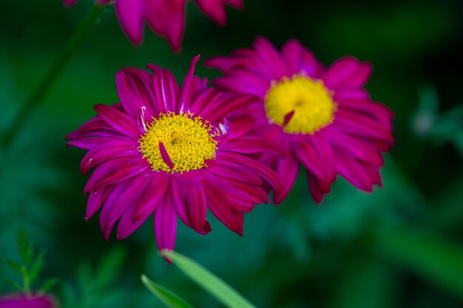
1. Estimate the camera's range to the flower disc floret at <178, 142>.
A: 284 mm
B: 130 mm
A
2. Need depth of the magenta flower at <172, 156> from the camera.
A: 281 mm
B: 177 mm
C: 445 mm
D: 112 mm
A
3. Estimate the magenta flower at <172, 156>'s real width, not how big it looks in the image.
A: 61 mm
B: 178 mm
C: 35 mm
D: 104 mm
A
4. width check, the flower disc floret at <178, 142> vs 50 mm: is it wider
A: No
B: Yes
A
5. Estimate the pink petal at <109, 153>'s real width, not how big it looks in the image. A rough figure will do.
5 mm
